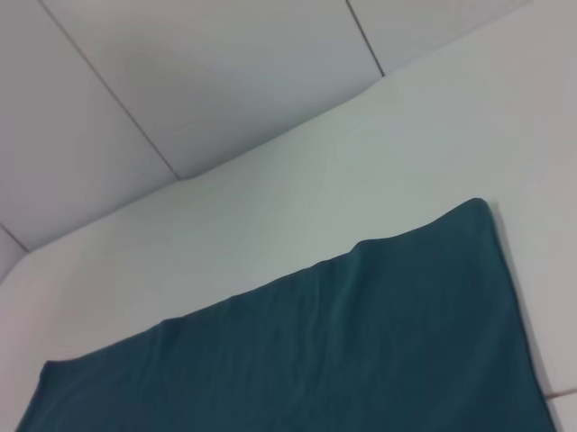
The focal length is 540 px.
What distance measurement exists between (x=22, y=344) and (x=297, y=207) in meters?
0.44

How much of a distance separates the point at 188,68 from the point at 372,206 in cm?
43.2

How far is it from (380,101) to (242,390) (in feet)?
1.53

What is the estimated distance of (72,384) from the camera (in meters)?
0.61

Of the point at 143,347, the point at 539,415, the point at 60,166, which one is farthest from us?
the point at 60,166

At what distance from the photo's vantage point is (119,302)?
708 millimetres

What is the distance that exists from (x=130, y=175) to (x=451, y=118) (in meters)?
0.58

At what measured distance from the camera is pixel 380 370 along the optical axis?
39.3 centimetres

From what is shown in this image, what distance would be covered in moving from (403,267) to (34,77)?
0.72m

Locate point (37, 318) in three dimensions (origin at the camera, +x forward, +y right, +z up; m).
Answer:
(0.811, -0.377, -0.147)

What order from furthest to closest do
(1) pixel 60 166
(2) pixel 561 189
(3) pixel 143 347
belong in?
(1) pixel 60 166, (3) pixel 143 347, (2) pixel 561 189

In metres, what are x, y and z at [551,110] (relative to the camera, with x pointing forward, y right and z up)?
(0.532, 0.248, 0.105)

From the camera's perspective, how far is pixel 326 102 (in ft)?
2.79

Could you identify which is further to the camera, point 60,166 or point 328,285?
point 60,166

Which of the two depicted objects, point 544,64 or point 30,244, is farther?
point 30,244

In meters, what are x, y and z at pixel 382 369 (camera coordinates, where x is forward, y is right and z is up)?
(0.393, 0.063, -0.108)

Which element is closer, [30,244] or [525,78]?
[525,78]

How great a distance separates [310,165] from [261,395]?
363 millimetres

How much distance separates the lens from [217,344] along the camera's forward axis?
0.52 metres

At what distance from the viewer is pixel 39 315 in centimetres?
81.8

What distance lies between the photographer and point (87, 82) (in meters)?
0.88

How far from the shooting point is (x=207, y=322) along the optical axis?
1.835 ft

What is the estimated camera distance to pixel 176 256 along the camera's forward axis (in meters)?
0.72
